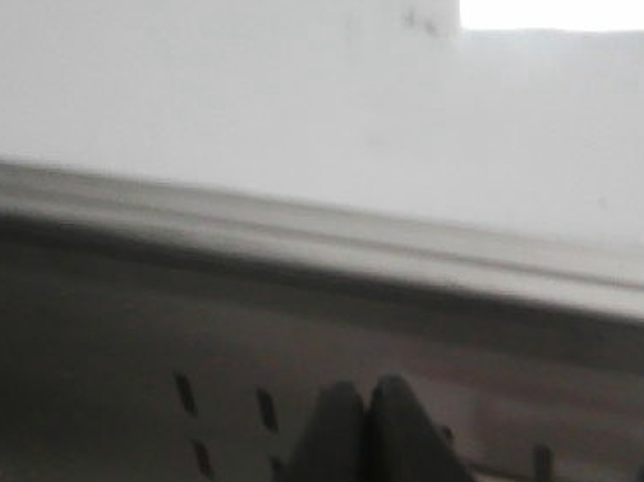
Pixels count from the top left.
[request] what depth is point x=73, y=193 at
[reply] 27.4 centimeters
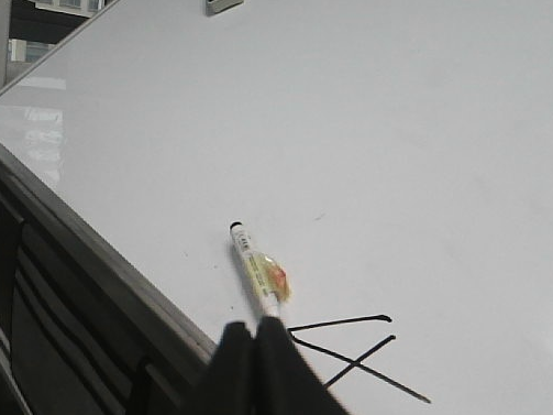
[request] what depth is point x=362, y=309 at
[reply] 43.5 centimeters
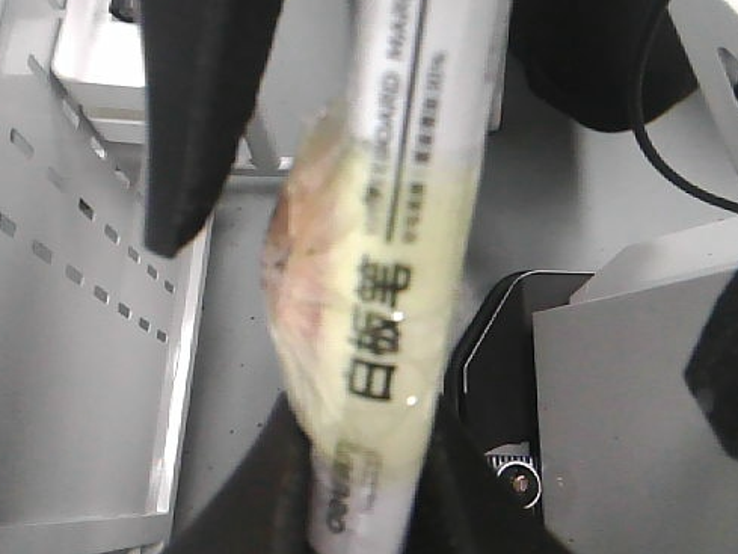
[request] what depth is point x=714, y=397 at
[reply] 10.5 centimeters
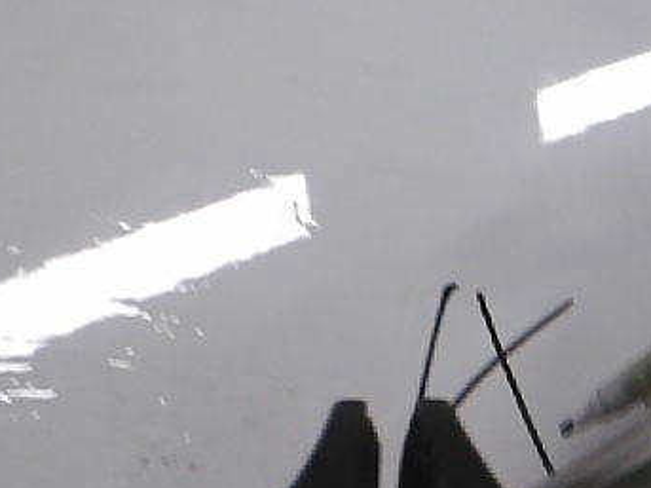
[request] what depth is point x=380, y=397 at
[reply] 44.2 centimeters
